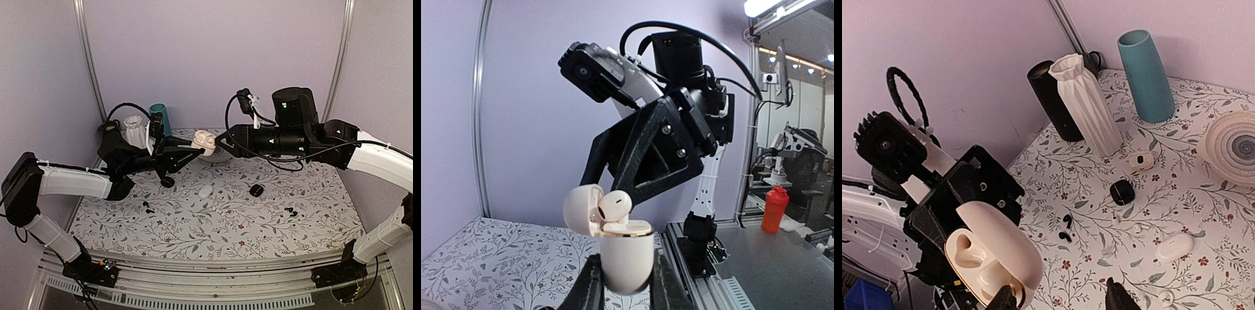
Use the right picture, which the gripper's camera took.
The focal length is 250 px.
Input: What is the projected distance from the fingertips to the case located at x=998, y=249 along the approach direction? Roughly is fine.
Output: 1 centimeter
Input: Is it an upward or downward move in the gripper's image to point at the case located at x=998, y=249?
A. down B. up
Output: B.
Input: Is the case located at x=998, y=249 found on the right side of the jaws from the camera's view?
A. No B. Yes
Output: A.
